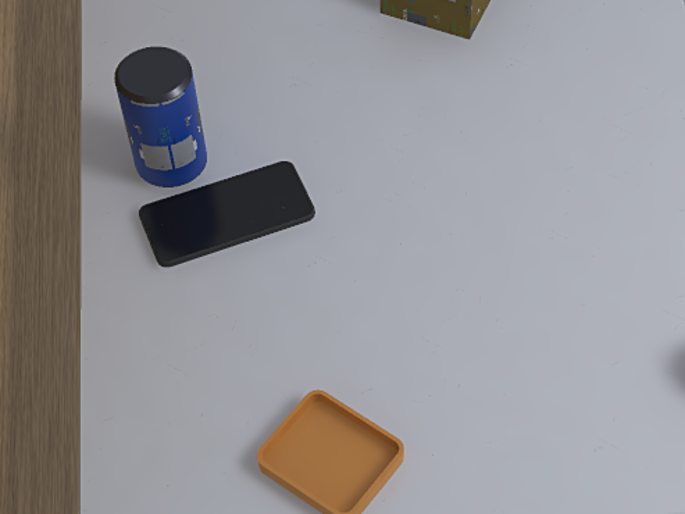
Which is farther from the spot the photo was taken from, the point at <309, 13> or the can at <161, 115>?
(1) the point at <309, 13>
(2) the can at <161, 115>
(1) the point at <309, 13>
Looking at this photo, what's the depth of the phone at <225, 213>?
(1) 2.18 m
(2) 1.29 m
(2) 1.29 m
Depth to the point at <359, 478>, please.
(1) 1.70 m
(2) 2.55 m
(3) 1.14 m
(3) 1.14 m
